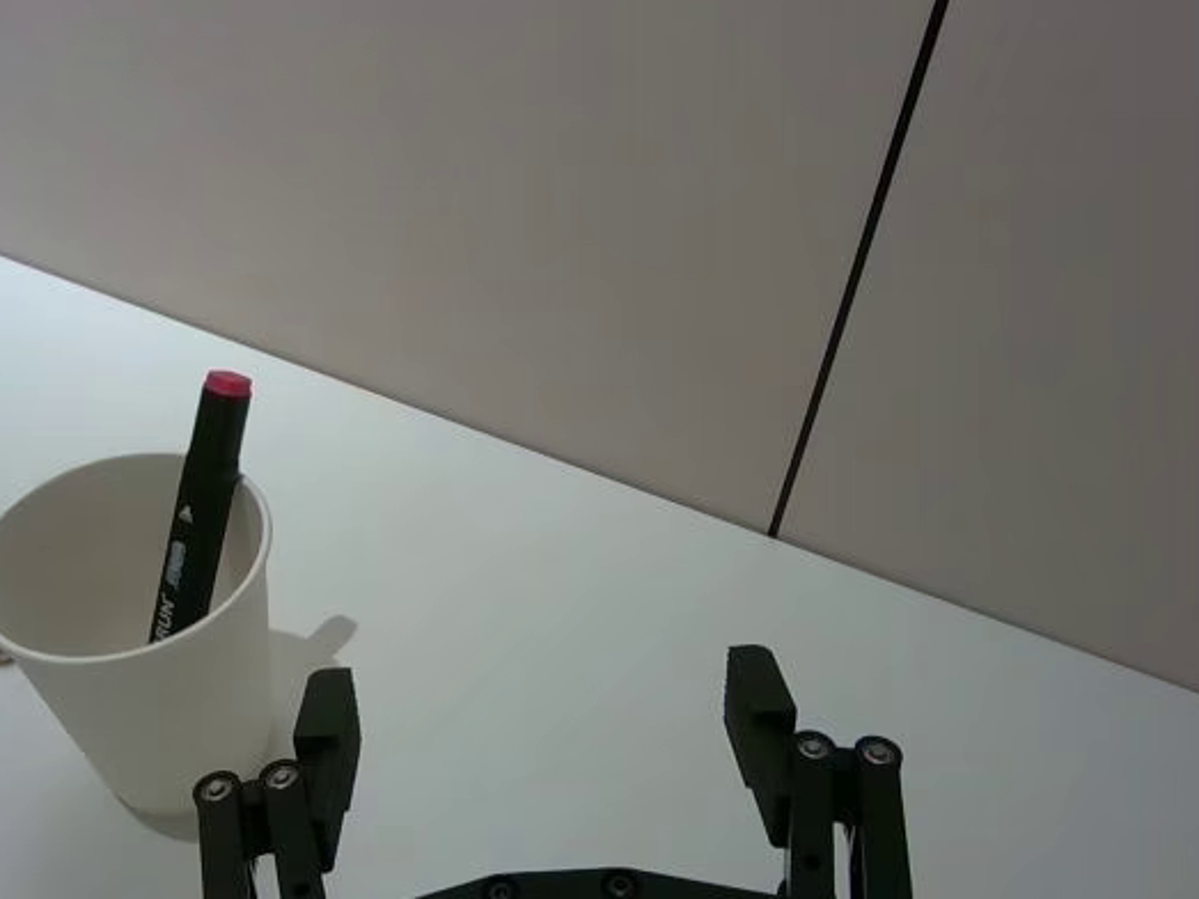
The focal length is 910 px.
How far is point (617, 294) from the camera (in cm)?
41.1
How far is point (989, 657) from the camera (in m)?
0.401
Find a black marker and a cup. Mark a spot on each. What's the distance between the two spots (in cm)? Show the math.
Black marker: at (212, 466), depth ~ 27.8 cm
Cup: at (161, 714), depth ~ 28.1 cm
Gap in the image plane ~ 7.9 cm
Depth gap = 28.1 - 27.8 = 0.3 cm
Distance = sqrt(gap in the image plane**2 + depth gap**2) = sqrt(7.9**2 + 0.3**2) = 7.9 cm
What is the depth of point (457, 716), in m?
0.371
